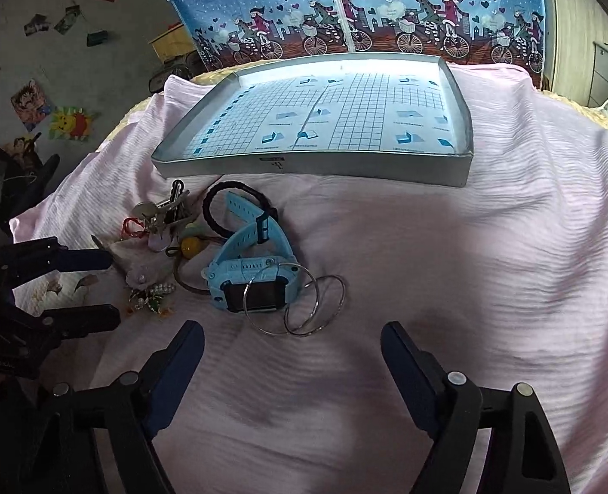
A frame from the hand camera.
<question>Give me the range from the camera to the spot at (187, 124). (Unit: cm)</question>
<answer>It's roughly 32.9 centimeters from the lens.</answer>
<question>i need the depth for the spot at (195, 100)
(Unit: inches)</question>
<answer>It's about 16.2 inches away.</answer>
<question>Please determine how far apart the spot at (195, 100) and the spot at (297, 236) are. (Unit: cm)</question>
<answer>Around 39.9 centimeters, point to point.</answer>
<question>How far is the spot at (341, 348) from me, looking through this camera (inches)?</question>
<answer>About 5.2 inches.</answer>
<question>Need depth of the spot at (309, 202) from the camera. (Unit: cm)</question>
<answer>Its depth is about 20.5 centimeters.</answer>
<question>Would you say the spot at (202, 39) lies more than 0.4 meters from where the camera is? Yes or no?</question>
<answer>yes</answer>
